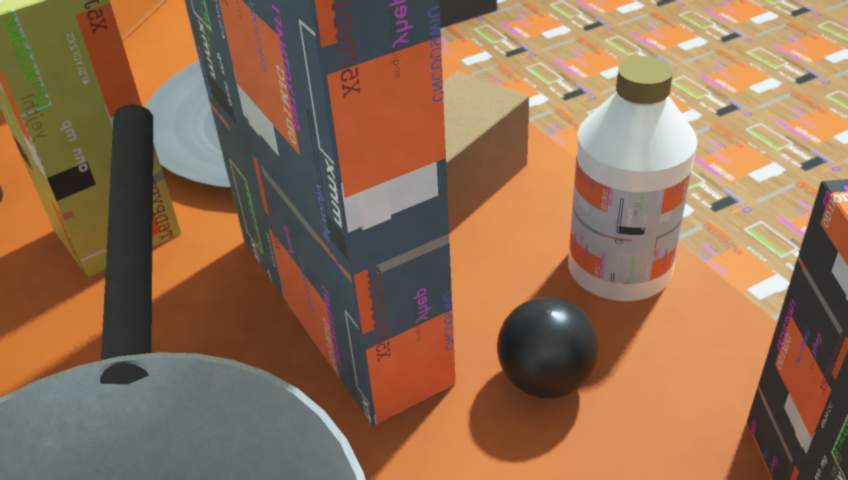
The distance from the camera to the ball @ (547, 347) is 46.2 centimetres.
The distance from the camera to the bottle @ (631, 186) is 49.5 centimetres.
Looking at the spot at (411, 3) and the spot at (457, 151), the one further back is the spot at (457, 151).
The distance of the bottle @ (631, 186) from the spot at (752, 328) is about 12.3 centimetres.
